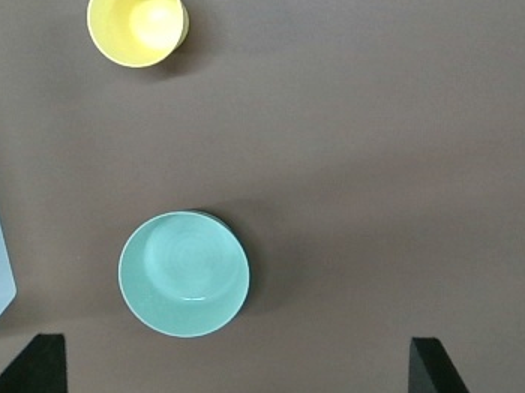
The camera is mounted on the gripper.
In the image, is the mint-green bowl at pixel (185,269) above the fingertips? yes
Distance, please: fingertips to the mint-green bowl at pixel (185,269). about 42.4 centimetres
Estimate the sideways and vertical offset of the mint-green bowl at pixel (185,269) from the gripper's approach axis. 8.2 centimetres to the left, 11.4 centimetres down
